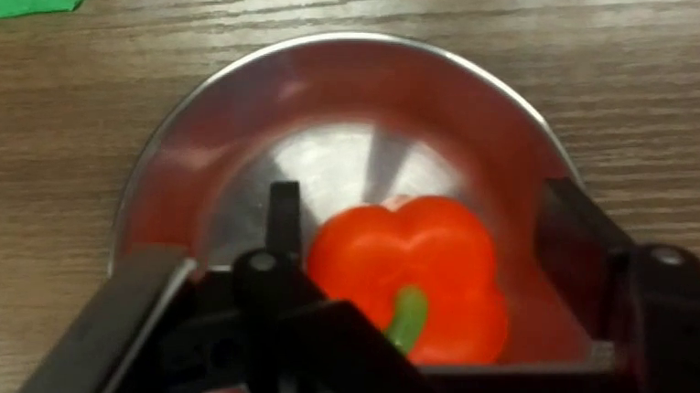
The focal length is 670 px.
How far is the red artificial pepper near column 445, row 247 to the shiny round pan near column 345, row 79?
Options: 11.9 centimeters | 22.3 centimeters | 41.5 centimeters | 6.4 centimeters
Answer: 6.4 centimeters
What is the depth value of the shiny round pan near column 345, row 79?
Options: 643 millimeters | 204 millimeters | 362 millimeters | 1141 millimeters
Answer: 204 millimeters
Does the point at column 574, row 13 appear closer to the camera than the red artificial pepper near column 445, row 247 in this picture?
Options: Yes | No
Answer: No
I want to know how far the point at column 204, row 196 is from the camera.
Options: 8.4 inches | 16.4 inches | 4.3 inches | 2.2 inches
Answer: 8.4 inches
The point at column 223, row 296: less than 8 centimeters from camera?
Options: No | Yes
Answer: No
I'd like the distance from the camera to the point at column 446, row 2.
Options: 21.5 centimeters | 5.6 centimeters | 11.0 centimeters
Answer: 21.5 centimeters
